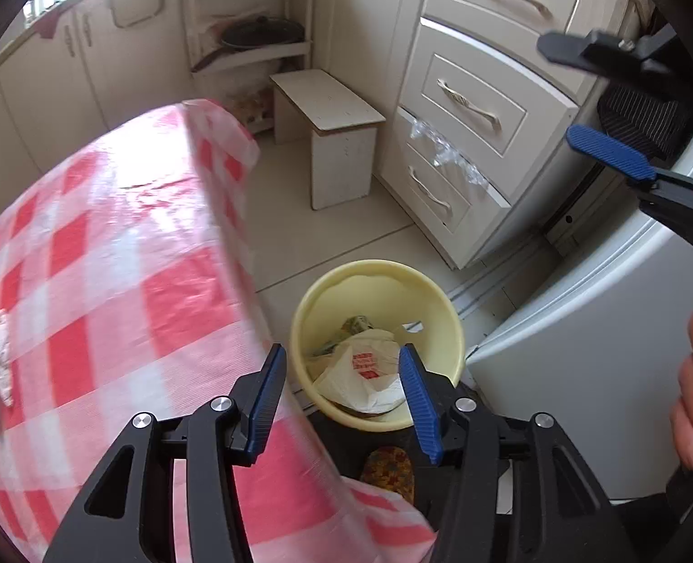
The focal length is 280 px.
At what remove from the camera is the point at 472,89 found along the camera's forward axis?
0.35 meters

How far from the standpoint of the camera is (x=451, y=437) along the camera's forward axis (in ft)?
0.21

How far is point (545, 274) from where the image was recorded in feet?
2.46

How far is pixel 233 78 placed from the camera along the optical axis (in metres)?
0.64

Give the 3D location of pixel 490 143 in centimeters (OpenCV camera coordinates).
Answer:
(24.3, -23.2, 38.3)

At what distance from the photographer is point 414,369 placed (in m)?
0.10

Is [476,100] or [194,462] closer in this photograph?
[194,462]

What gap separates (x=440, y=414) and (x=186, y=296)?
0.478 ft

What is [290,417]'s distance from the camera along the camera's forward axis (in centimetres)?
12.5

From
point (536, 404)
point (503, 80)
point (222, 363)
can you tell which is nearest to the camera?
point (222, 363)

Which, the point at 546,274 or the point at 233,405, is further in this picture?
the point at 546,274

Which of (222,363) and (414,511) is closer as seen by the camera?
(222,363)

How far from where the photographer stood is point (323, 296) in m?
0.36

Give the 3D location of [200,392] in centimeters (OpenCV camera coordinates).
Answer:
(-7.5, 5.8, 12.2)

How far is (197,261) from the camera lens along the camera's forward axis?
0.16m

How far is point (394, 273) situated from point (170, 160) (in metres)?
0.30

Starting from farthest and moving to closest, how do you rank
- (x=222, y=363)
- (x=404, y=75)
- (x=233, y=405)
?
1. (x=404, y=75)
2. (x=222, y=363)
3. (x=233, y=405)

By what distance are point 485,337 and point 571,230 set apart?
0.52 metres

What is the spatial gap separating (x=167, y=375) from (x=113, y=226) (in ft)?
0.45

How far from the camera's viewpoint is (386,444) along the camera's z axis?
46.0cm

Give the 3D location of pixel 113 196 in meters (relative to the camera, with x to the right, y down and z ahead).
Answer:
(-0.208, -0.076, 0.176)

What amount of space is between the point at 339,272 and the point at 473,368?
0.32 metres

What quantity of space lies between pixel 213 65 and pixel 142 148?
579 mm
